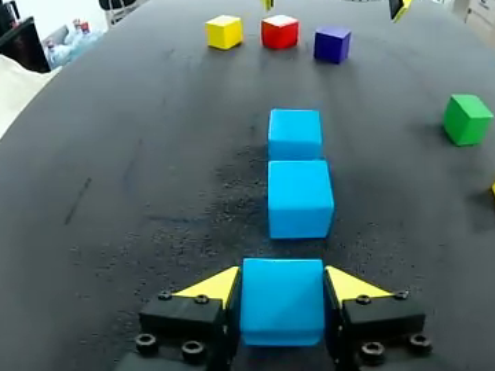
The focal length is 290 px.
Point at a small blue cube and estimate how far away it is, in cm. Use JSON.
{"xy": [293, 128], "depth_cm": 17.1}
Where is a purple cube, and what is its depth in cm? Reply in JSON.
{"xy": [333, 39], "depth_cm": 27.3}
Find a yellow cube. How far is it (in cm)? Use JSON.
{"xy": [223, 30], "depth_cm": 29.6}
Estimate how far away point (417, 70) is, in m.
0.291
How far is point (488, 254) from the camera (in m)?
0.140
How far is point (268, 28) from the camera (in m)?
0.299
